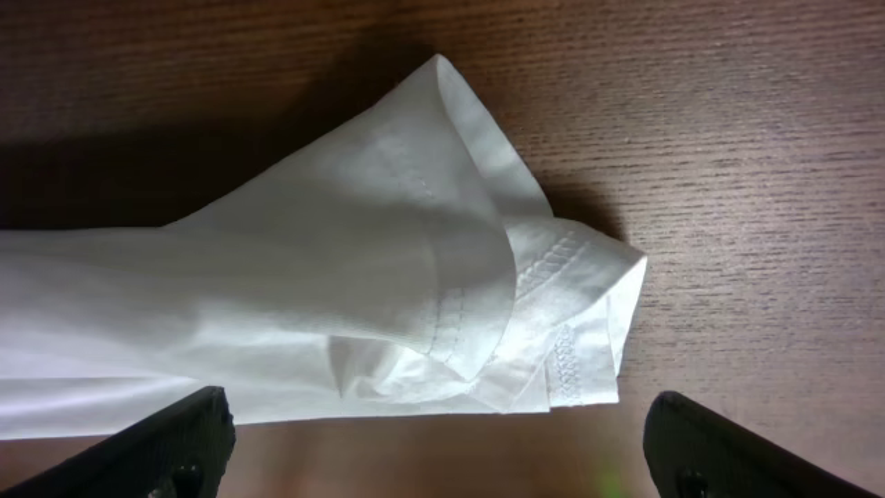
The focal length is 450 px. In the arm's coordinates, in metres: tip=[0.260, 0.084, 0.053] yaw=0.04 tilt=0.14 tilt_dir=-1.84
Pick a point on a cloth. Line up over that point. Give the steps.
Cloth: at (379, 288)
Going straight down, the gripper lands at: (444, 299)
Gap right in the picture ≈ -0.018 m
Gap up in the picture ≈ 0.002 m
Picture right, in the arm's axes = (cos(yaw), sin(yaw)) = (cos(0.04), sin(0.04)) = (0.999, 0.040)
Picture up, in the arm's axes = (-sin(yaw), cos(yaw)) = (-0.040, 0.999)
Move = gap right × picture right + gap up × picture up = -0.018 × (0.999, 0.040) + 0.002 × (-0.040, 0.999) = (-0.018, 0.001) m
New position = tip + move = (0.260, 0.084) + (-0.018, 0.001) = (0.242, 0.085) m
Length of the move = √((-0.018)² + 0.001²) = 0.018 m
Already lined up (within 0.02 m)? 0.018 < 0.02, so yes
